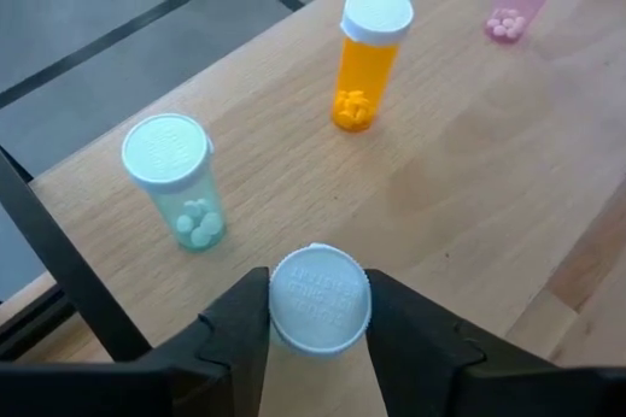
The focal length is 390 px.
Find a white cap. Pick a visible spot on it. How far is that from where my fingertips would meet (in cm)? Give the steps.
Where the fingertips would meet: pixel (323, 288), depth: about 11.0 cm
White cap: pixel (319, 300), depth: about 9.7 cm
Forward = object depth - fingertip depth = 9.7 - 11.0 = -1.3 cm
Right of the fingertips: about -0.2 cm
Down from the fingertips: about 0.1 cm
Total distance = sqrt(forward^2 + right^2 + down^2) = sqrt((-1.3)^2 + (-0.2)^2 + 0.1^2) = 1.3 cm
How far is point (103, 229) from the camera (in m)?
0.174
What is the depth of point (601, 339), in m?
0.300
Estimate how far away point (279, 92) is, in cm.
20.9
